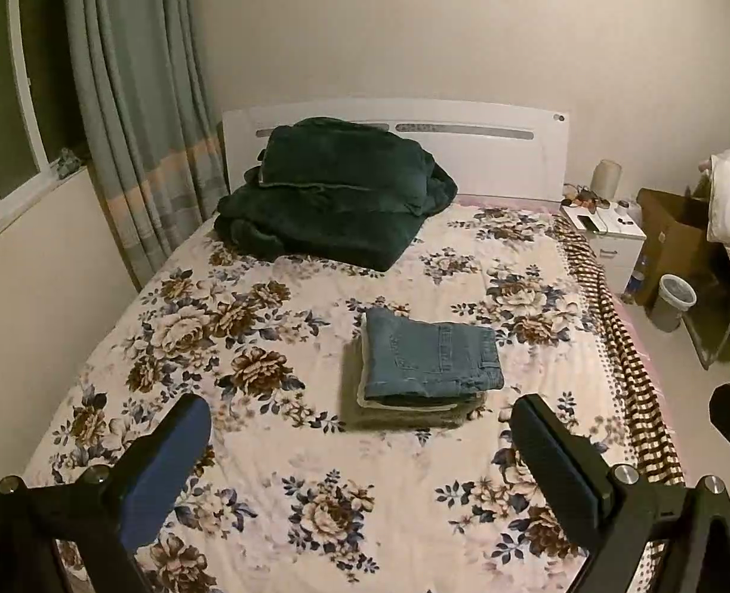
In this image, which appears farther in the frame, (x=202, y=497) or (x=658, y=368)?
(x=658, y=368)

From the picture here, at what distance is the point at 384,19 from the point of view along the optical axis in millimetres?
1306

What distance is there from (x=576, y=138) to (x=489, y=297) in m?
1.15

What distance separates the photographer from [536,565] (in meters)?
0.50

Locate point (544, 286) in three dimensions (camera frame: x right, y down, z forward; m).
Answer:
(0.603, -0.033, 1.121)

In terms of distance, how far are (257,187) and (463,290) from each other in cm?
86.3

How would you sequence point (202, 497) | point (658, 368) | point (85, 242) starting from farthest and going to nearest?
point (658, 368), point (85, 242), point (202, 497)

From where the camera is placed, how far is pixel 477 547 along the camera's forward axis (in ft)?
1.81

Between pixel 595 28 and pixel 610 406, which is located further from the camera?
pixel 595 28

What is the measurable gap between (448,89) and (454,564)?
69.54 inches

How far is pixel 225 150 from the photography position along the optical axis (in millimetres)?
1749

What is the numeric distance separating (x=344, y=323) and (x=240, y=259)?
20.45 inches

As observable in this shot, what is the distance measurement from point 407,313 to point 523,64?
1.32 meters

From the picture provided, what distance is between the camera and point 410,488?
0.67 m

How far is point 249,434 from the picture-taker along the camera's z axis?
76.8 cm

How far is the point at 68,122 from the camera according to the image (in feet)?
2.98

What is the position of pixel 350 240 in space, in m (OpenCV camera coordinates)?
(-0.049, -0.192, 1.234)

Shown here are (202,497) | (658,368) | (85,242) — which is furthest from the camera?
(658,368)

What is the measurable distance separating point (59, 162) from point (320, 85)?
1.22m

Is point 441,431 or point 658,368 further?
point 658,368

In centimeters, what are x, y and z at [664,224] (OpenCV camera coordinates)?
(156.4, -36.2, 139.9)

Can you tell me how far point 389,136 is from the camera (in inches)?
56.69

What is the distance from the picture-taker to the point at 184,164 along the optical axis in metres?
1.52
